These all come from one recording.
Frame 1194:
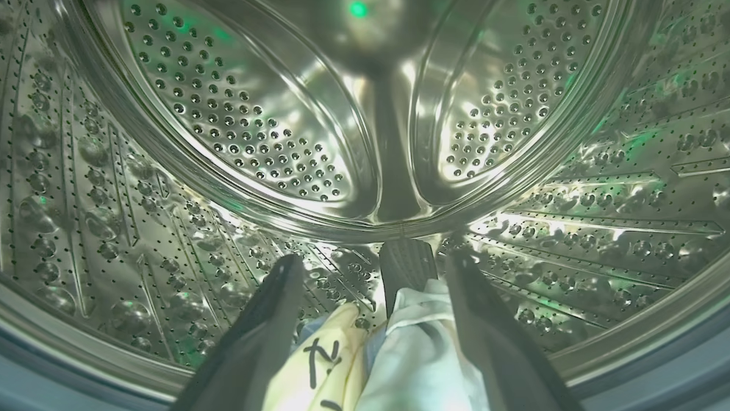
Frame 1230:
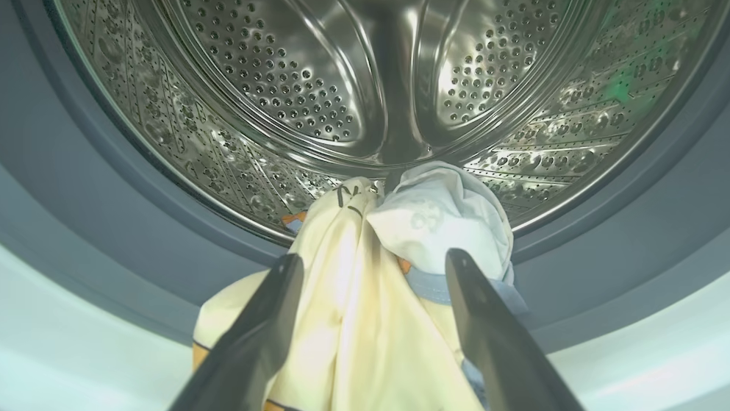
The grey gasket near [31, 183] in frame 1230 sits 112 millimeters from the camera.
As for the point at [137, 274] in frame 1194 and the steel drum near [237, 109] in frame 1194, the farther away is the steel drum near [237, 109] in frame 1194.
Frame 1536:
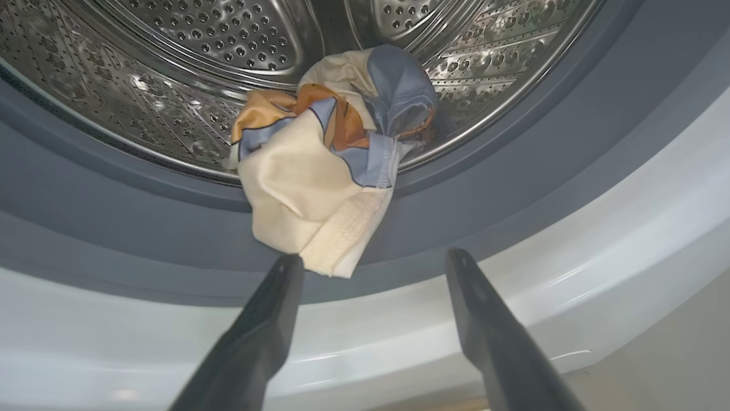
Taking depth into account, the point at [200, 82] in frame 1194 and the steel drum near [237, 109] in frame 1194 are 42 millimeters apart.
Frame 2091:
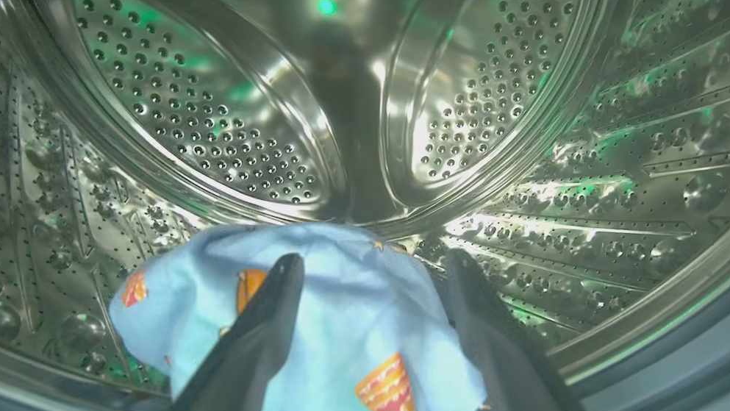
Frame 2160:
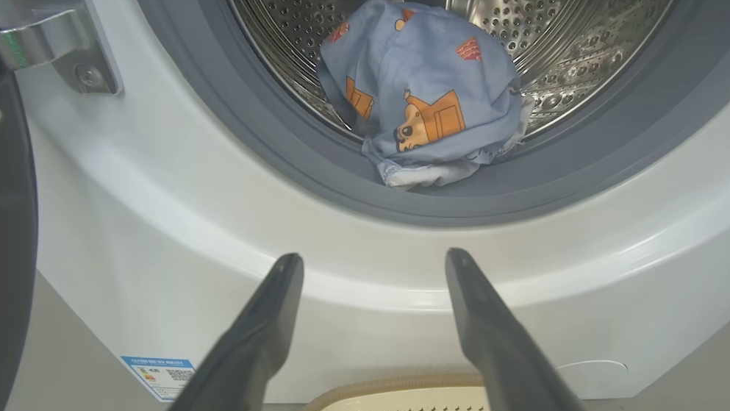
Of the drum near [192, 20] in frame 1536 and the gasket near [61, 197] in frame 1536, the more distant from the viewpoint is the drum.
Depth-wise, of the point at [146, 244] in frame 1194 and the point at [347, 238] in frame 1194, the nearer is the point at [146, 244] in frame 1194.
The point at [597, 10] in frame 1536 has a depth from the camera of 184 millimeters.
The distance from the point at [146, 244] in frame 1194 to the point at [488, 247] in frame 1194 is 333 millimeters.
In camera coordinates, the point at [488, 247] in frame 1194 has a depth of 398 millimeters.
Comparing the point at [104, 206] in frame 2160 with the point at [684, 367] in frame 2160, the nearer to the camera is the point at [104, 206] in frame 2160.
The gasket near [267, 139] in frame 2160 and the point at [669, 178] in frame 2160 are 264 millimeters apart.
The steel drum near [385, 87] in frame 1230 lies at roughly 446 millimeters from the camera.
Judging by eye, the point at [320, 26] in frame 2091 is 302 millimeters from the camera.
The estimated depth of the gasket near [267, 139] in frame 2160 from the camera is 217 millimeters.
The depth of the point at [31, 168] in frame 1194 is 254 millimeters.
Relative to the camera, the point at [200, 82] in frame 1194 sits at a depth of 367 millimeters.
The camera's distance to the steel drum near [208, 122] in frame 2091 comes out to 379 millimeters.
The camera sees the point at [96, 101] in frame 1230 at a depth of 157 millimeters.
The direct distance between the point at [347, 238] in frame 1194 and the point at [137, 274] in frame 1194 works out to 221 millimeters.
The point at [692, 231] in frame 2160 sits 244 millimeters from the camera.
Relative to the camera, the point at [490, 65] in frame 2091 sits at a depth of 345 millimeters.
